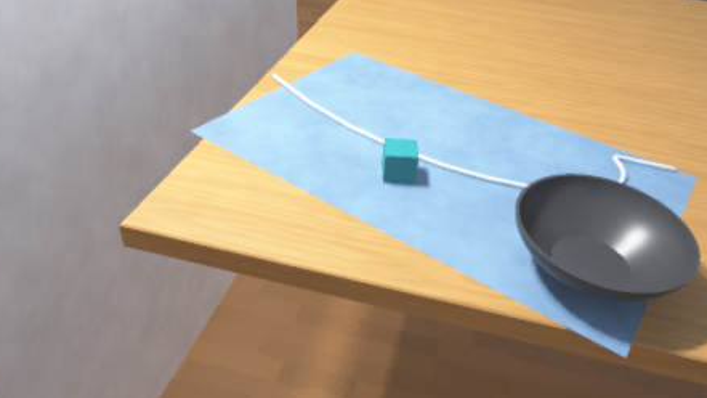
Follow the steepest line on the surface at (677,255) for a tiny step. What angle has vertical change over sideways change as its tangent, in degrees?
54 deg
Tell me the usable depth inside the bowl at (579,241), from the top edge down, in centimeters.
4.5 centimeters
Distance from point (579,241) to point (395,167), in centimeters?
20.0 centimeters
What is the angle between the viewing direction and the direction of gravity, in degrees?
52 deg
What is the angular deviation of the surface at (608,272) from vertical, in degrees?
90 deg
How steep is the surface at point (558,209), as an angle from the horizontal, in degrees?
44 deg
